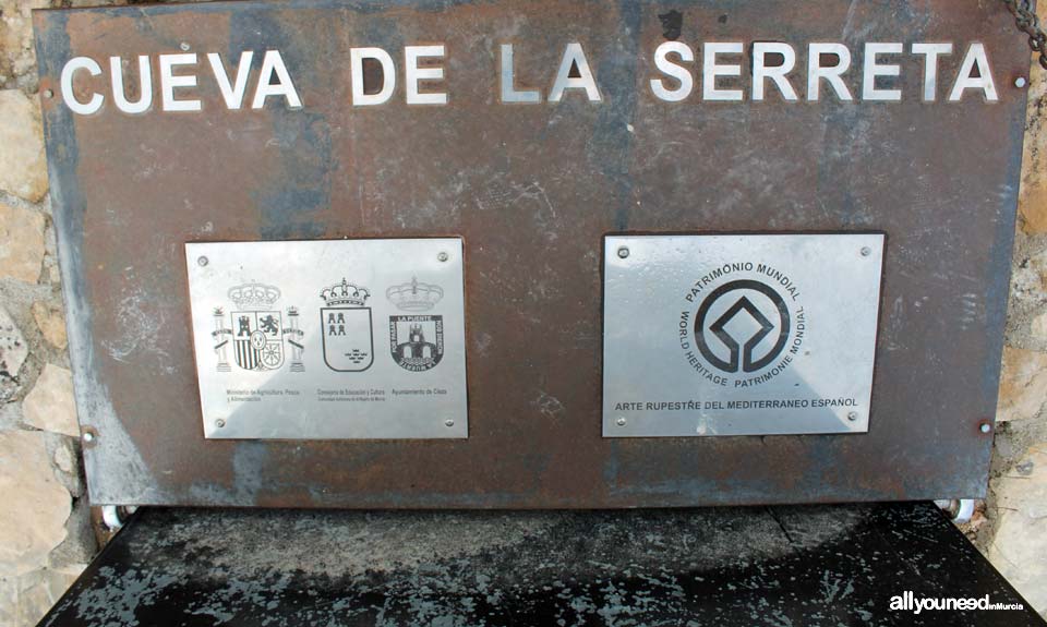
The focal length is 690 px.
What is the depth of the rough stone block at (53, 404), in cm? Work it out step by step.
Edges: (50, 363), (50, 432)
True span ≈ 10.3 cm
Apparent span = 432 - 363 = 69 px
Depth = focal length × true span / apparent span = 690 × 10.3 / 69 = 103.0 cm
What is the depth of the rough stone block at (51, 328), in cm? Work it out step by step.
Edges: (43, 301), (62, 350)
True span ≈ 7.7 cm
Apparent span = √((62 - 43)² + (350 - 301)²) = 53 px
Depth = focal length × true span / apparent span = 690 × 7.7 / 53 = 100.2 cm
